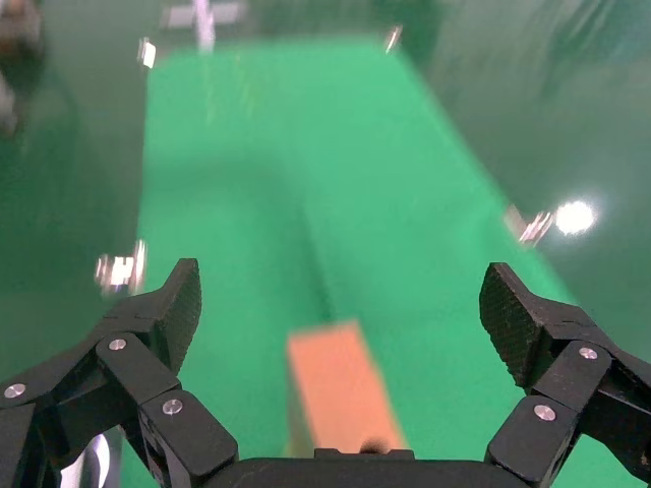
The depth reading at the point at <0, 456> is 7.0 centimetres.
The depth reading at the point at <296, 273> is 62.7 centimetres.
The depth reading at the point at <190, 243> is 66.6 centimetres.
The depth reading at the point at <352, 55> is 96.9 centimetres.
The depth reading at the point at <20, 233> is 131.2 centimetres.
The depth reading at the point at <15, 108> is 169.8 centimetres.
